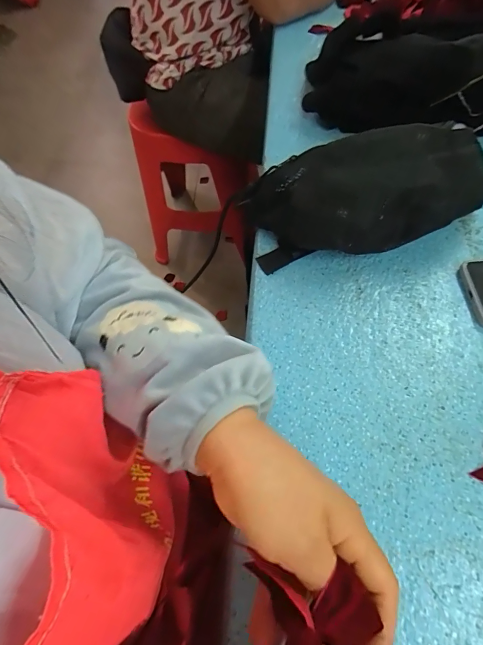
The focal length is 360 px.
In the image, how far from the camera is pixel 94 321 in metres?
0.278

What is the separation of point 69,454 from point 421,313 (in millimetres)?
313

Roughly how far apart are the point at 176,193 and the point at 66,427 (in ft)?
4.320

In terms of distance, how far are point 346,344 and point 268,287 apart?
0.100m

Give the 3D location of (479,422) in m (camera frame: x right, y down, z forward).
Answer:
(0.207, 0.085, 0.288)

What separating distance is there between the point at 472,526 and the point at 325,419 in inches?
5.24

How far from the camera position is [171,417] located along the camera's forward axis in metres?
0.217

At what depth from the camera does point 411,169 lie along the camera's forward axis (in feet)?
1.054

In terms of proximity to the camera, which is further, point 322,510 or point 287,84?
point 287,84

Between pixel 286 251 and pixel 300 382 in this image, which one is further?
pixel 286 251

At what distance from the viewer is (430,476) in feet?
0.906

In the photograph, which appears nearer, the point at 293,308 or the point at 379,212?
the point at 379,212

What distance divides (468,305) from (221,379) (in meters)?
0.271

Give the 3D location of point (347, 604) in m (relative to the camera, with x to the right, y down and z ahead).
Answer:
(0.055, 0.140, 0.181)

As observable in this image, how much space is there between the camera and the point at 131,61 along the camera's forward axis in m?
0.739

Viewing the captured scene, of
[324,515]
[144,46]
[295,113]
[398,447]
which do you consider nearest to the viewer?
[324,515]

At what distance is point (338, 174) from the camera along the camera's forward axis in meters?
0.322

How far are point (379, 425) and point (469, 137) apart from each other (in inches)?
12.93

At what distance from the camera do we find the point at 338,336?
340 millimetres

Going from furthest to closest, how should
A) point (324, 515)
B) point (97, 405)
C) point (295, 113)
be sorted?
point (295, 113)
point (97, 405)
point (324, 515)

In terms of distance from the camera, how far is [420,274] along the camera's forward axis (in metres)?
0.361

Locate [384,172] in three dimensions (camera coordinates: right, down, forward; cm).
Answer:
(13.3, -13.7, 30.8)

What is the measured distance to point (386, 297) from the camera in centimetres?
35.3
